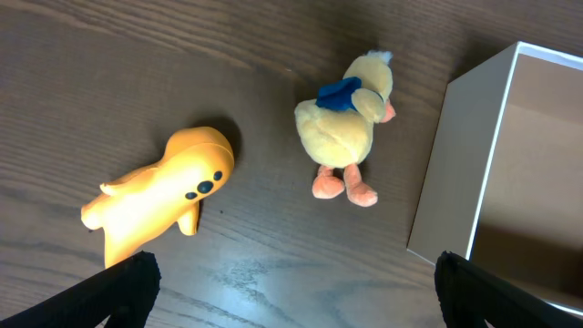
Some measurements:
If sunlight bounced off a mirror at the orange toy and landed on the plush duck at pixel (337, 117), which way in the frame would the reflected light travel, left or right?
right
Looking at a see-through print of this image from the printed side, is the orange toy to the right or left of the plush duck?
left
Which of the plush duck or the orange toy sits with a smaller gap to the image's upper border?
the plush duck
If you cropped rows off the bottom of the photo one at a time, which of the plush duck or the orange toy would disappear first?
the orange toy
